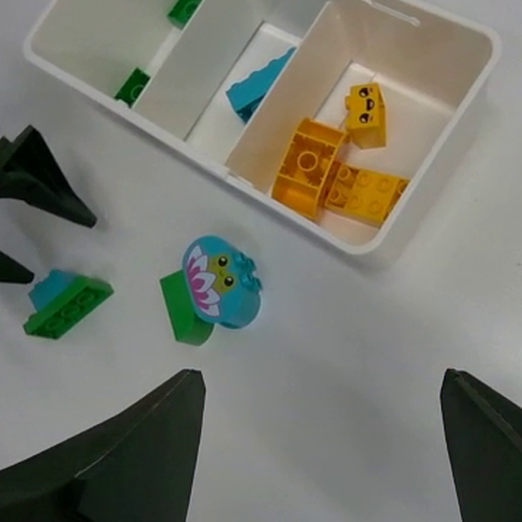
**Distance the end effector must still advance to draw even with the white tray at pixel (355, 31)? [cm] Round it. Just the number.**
30

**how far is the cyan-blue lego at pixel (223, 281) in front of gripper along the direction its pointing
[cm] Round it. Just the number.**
18

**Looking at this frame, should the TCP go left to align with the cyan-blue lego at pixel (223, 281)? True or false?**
True.

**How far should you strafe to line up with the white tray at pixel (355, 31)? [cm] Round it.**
right: 2

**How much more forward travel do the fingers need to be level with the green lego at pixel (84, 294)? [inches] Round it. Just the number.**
8

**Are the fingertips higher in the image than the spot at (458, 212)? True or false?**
False.

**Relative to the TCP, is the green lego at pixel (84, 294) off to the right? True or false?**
False.

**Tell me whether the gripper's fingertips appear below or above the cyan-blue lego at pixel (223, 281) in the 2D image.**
Below.

